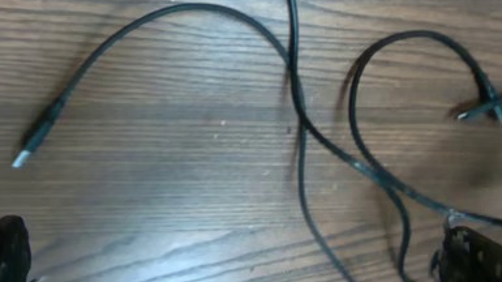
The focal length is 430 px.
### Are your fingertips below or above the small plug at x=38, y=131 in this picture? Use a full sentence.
The fingertips appear below the small plug at x=38, y=131 in the picture.

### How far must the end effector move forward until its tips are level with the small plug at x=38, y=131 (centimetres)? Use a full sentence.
The along-axis distance from the fingertips to the small plug at x=38, y=131 works out to 15.0 centimetres.

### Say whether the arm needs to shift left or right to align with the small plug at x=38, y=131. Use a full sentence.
To reach the small plug at x=38, y=131, the hand has to go left.

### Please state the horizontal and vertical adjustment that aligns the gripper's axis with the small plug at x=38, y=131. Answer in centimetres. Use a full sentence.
To line the gripper up with the small plug at x=38, y=131 in its own frame, it should move 12.3 centimetres to the left and 6.2 centimetres down.

